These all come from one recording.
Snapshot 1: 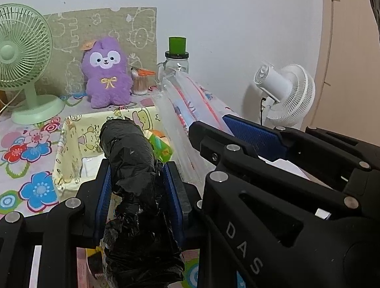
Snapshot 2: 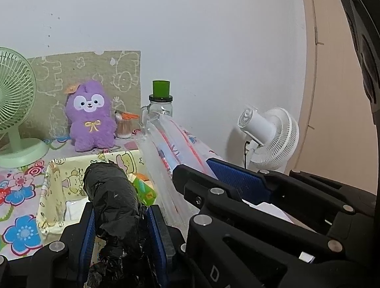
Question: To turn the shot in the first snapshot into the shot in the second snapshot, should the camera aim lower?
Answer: no

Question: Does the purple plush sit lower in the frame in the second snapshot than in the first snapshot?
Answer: yes

